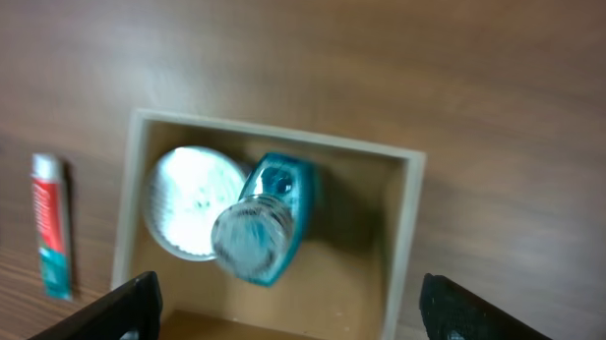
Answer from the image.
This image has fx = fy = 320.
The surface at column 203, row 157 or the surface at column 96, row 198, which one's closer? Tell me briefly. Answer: It looks like the surface at column 203, row 157 is nearer.
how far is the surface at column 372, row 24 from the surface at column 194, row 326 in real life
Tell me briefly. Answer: Estimated: 0.330m.
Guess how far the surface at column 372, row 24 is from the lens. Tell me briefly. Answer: The surface at column 372, row 24 sits about 0.301m away.
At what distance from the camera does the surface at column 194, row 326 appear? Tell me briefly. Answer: Its depth is about 0.295m.
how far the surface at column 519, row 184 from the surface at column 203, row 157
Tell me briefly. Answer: Approximately 0.278m.
